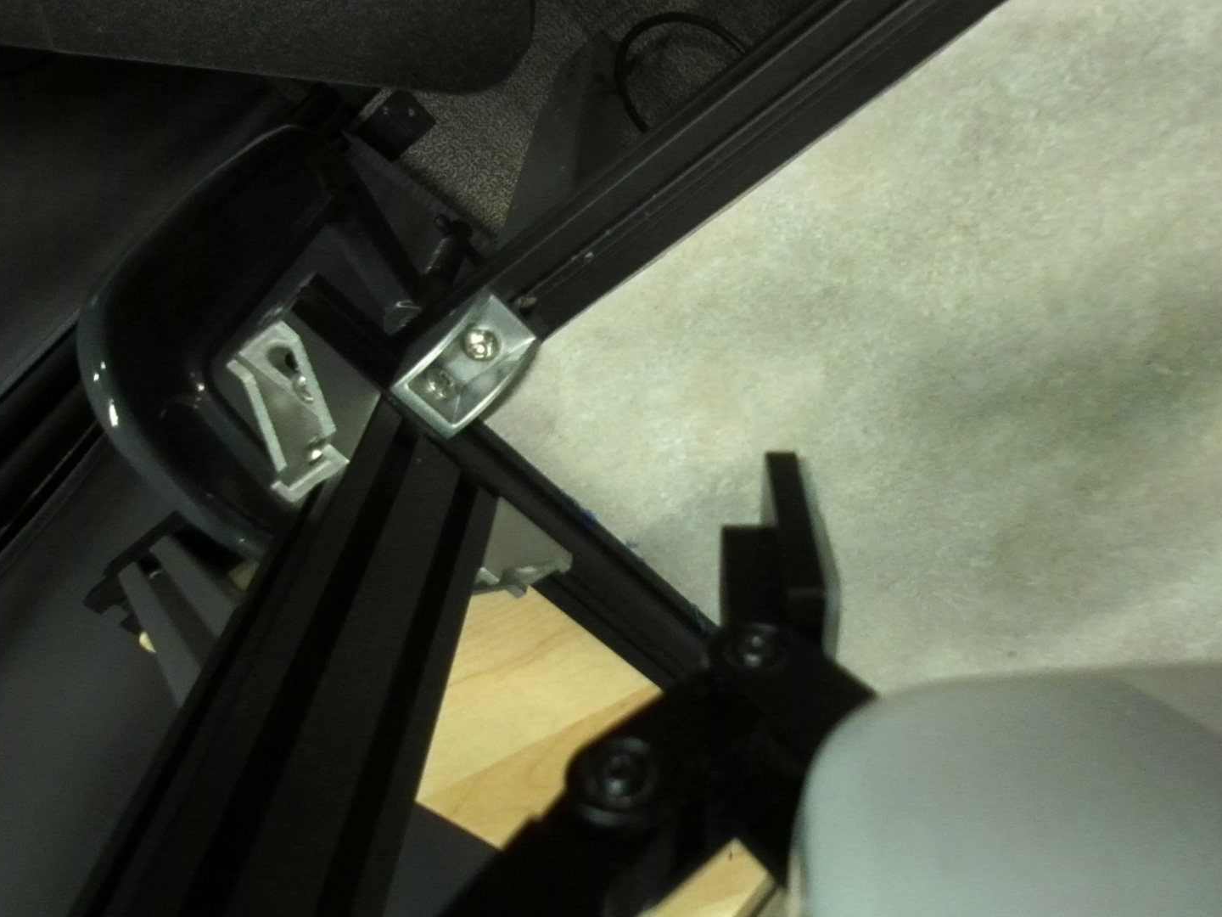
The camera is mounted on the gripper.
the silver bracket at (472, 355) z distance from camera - 22.6 cm.
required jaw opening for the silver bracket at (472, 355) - 2.3 cm.
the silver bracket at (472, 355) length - 3.4 cm.
